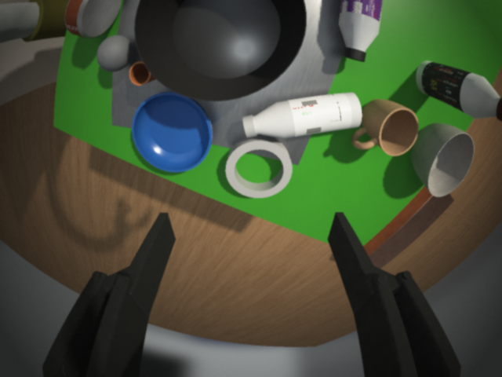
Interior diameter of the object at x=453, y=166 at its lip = 133 mm
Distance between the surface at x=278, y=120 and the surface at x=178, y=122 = 148 mm
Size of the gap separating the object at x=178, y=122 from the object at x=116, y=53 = 60 mm
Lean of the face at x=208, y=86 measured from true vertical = 14°
